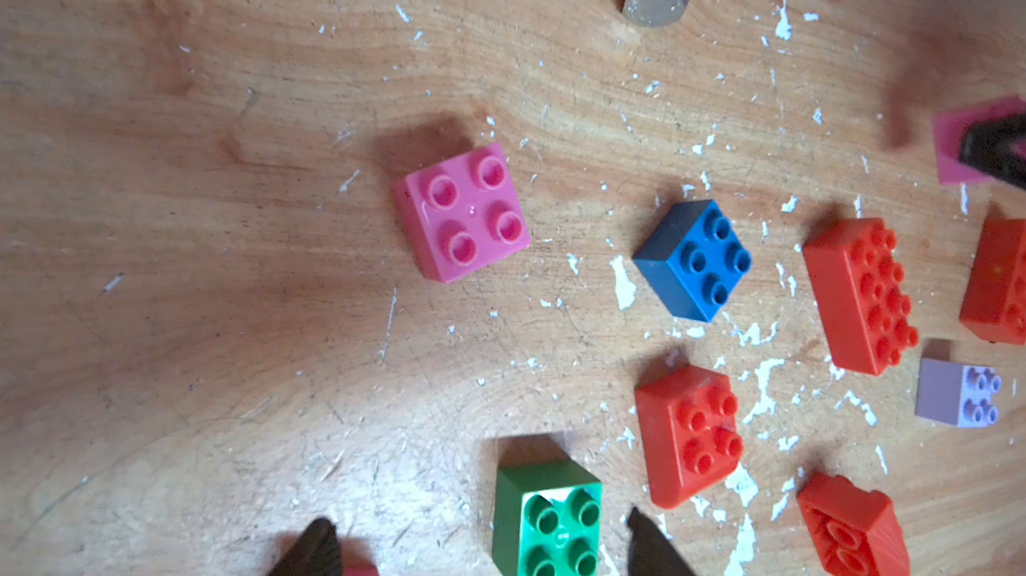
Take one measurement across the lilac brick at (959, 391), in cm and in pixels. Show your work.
Physical span ≈ 3.2 cm
Edge pixels: (953, 426), (964, 365)
Apparent span = √((964 - 953)² + (426 - 365)²) = 62 px
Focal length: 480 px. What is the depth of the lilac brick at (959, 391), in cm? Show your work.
Depth = focal length × physical span / apparent span = 480 × 3.2 / 62 = 24.8 cm
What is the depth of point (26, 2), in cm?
11.5
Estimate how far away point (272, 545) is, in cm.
14.2
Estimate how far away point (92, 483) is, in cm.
12.4
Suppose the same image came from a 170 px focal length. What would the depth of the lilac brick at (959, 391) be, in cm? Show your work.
Depth = focal length × physical span / apparent span = 170 × 3.2 / 62 = 8.8 cm
